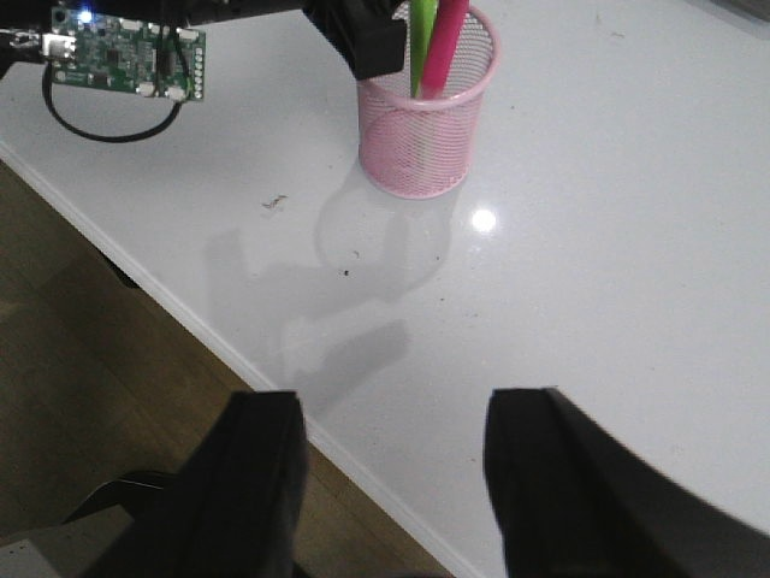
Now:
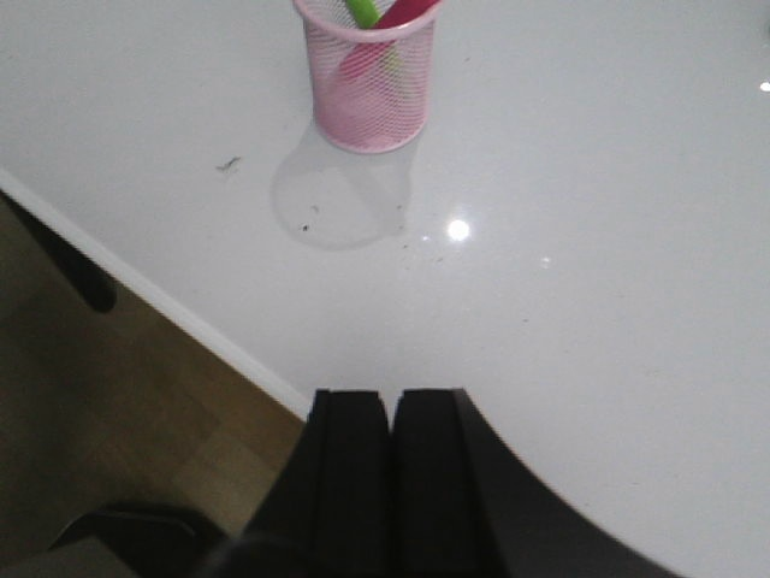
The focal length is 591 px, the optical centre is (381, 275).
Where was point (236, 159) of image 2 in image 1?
[282, 197]
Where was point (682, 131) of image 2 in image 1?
[719, 196]
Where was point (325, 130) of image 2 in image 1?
[371, 175]
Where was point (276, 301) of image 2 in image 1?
[315, 342]
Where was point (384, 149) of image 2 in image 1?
[425, 196]
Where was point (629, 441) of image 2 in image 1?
hidden
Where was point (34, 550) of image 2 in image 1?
[59, 511]
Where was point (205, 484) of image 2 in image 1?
hidden
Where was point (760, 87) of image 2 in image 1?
out of view
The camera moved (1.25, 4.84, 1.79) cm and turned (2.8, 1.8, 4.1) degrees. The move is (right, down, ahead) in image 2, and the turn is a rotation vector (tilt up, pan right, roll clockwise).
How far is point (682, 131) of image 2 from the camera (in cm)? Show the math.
Match in image 1: (719, 196)
Lens distortion: small
With the camera's turn undone = (719, 196) rotated by (-2.8, -1.8, -4.1) degrees = (688, 204)
Parallax in y = 204 - 131 = 73 px
Pixels from centre = 204 - 275 = -71 px
Depth = (focal length * move down - pixels from centre * move ahead) / parallax = (591 * 4.84 - (-71) * 1.79) / 73 = (2860.44 - (-127.09)) / 73 = 2987.53 / 73 = 40.9 cm
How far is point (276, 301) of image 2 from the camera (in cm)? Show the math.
Match in image 1: (315, 342)
Lens distortion: small
With the camera's turn undone = (315, 342) rotated by (-2.8, -1.8, -4.1) degrees = (302, 377)
Parallax in y = 377 - 301 = 76 px
Pixels from centre = 377 - 275 = 102 px
Depth = (focal length * move down - pixels from centre * move ahead) / parallax = (591 * 4.84 - 102 * 1.79) / 76 = (2860.44 - 182.58) / 76 = 2677.86 / 76 = 35.2 cm
